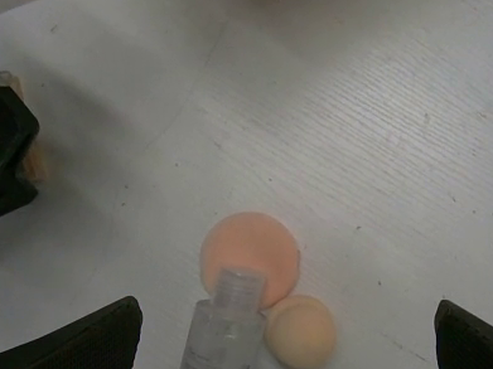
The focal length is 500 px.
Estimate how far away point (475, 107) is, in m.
0.29
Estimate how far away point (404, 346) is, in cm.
29.8
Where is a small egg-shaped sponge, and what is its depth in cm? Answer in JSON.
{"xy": [299, 333], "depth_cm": 25.5}
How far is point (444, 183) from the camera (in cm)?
29.5
